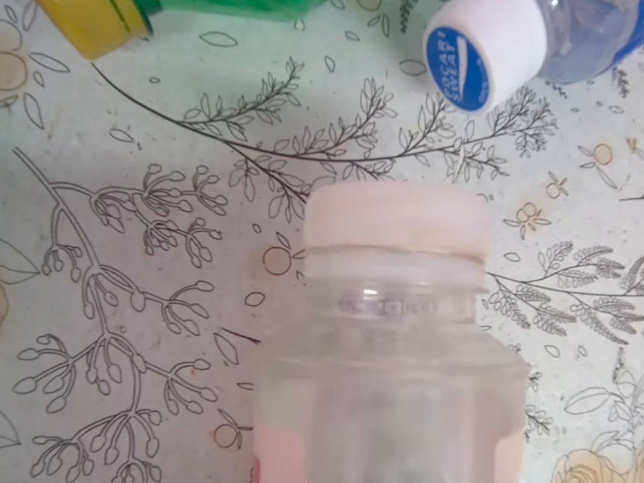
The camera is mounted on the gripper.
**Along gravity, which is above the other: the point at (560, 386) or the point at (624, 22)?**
The point at (624, 22)

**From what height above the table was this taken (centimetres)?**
15.2cm

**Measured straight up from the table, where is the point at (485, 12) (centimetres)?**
4.4cm

